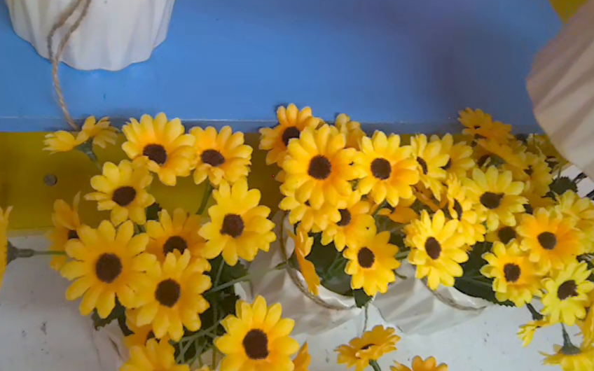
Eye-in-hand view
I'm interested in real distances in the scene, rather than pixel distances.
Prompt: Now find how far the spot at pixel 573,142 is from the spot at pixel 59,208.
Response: 243mm.

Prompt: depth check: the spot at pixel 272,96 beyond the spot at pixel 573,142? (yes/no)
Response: Yes.

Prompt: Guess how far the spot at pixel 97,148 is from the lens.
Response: 251mm.

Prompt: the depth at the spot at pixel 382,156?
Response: 256mm.

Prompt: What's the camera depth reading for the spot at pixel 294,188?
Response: 237mm.

